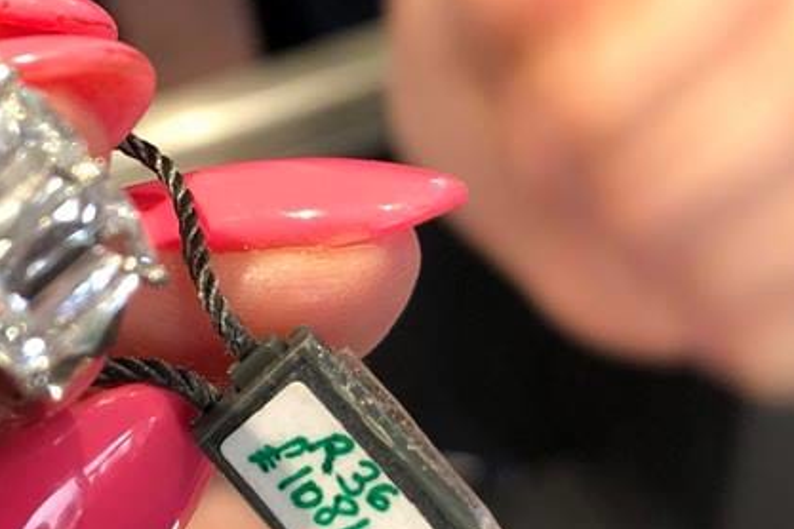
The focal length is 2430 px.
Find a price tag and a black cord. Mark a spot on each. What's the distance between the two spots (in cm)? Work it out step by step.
Price tag: at (347, 478), depth ≈ 10.6 cm
Black cord: at (200, 282), depth ≈ 10.8 cm
Difference across the image ≈ 1.1 cm
Depth difference = 10.8 − 10.6 = 0.2 cm
Distance = √(difference across the image² + depth difference²) = √(1.1² + 0.2²) = 1.1 cm
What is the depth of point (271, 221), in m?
0.111
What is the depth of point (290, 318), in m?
0.110
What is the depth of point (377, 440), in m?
0.105
